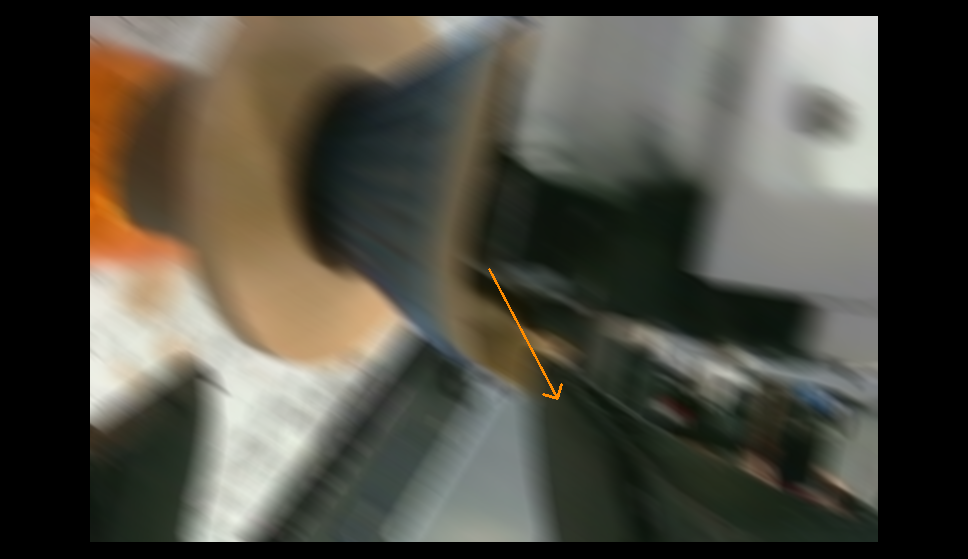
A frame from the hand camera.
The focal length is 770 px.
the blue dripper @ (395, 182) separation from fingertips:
5 cm.
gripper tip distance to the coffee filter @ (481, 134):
6 cm.
